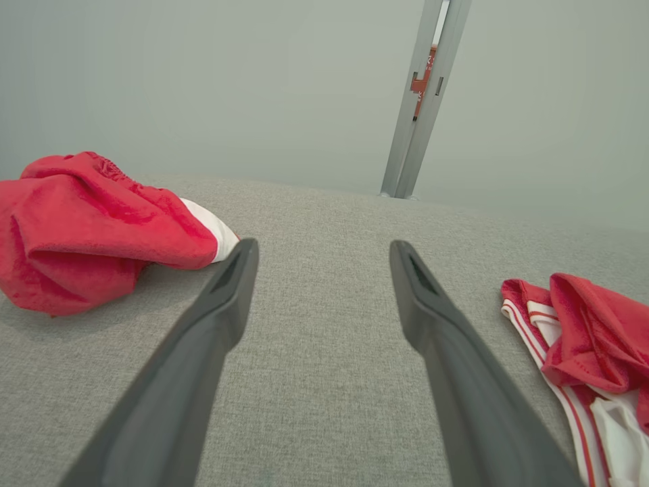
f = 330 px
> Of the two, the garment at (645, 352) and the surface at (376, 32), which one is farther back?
the surface at (376, 32)
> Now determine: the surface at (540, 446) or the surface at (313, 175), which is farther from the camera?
the surface at (313, 175)
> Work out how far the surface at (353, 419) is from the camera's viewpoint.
193 mm
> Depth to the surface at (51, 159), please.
247 mm
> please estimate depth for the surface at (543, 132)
699 mm
